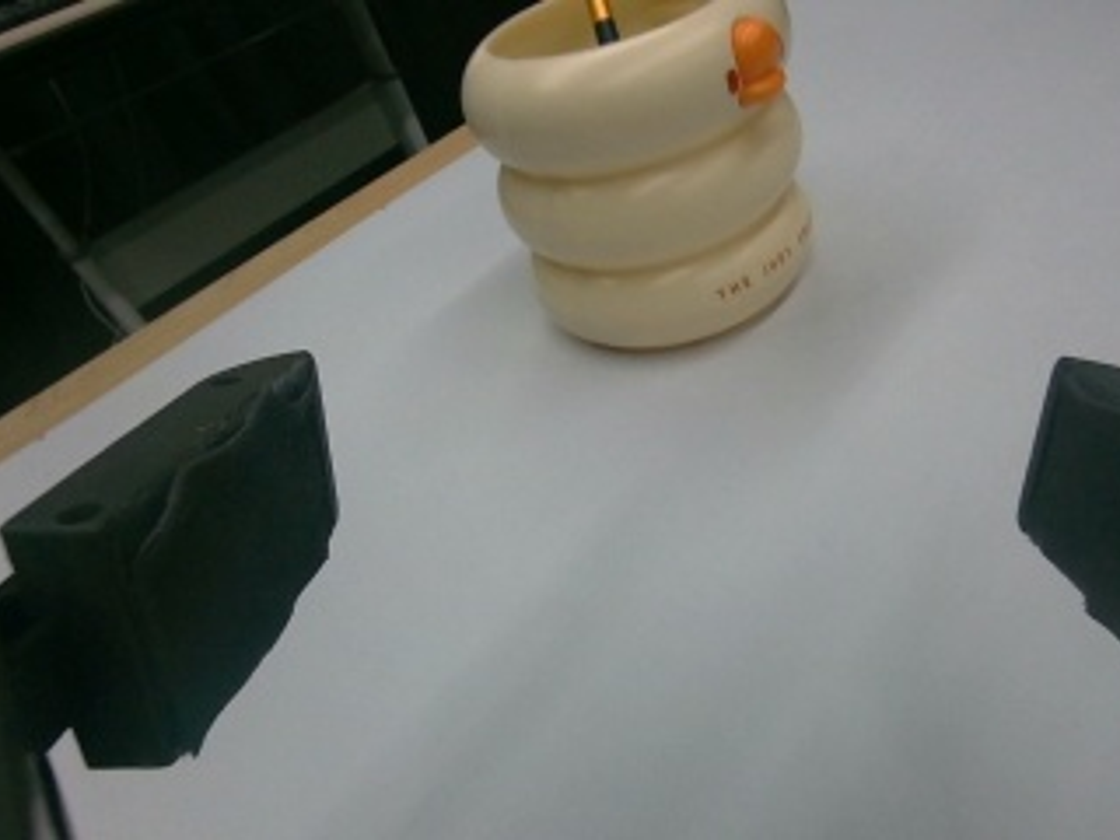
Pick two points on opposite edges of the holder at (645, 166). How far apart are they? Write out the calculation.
True size ≈ 9.4 cm
Opposite edges: (500, 186), (799, 153)
Apparent size = √((799 - 500)² + (186 - 153)²) = 301 px
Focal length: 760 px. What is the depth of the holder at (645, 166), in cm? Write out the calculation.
Distance from the camera = focal length · true size / apparent size = 760 · 9.4 / 301 = 23.7 cm
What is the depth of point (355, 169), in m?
1.798
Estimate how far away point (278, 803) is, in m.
0.174
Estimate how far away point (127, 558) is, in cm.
6.3
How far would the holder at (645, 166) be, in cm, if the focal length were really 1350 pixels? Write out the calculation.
Distance from the camera = focal length · true size / apparent size = 1350 · 9.4 / 301 = 42.2 cm
